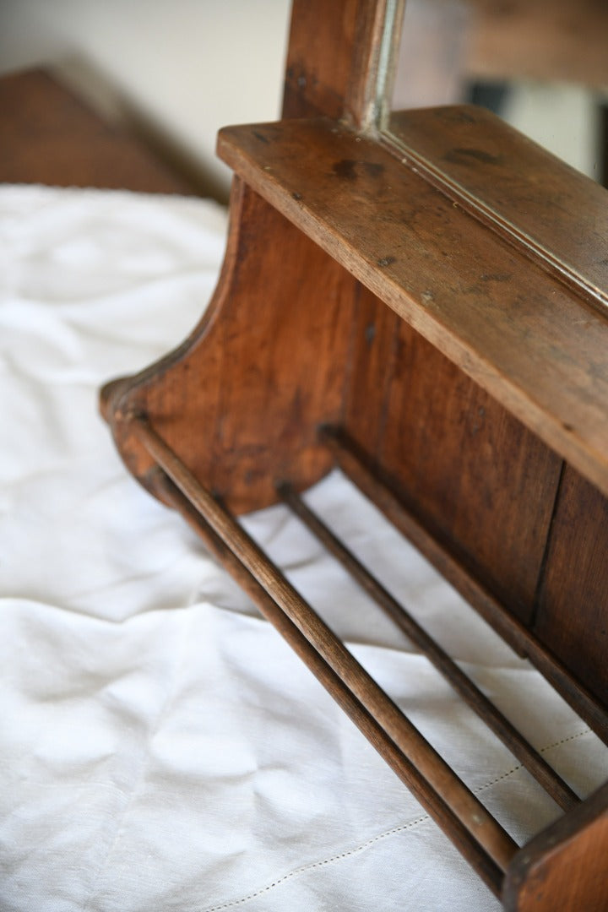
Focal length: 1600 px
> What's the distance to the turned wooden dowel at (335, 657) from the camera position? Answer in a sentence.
The turned wooden dowel at (335, 657) lies at roughly 75.3 centimeters from the camera.
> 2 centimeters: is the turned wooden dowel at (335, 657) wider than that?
Nope
